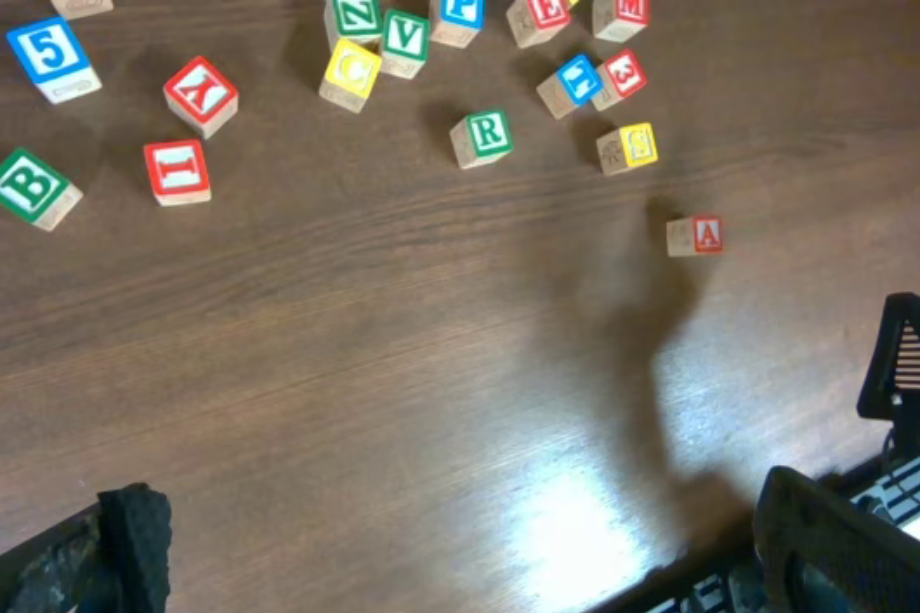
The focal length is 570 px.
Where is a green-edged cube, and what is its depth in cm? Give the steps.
Location: (25, 184)
Endpoints: (16, 213), (49, 167)
Size in the image = sqrt((49 - 16)^2 + (213 - 167)^2) = 57 px
Actual size ≈ 3.0 cm
Distance from the camera = focal length * actual size / size in the image = 570 * 3.0 / 57 = 30.0 cm
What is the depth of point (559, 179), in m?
0.446
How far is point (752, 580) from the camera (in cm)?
49.0
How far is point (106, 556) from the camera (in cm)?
7.4
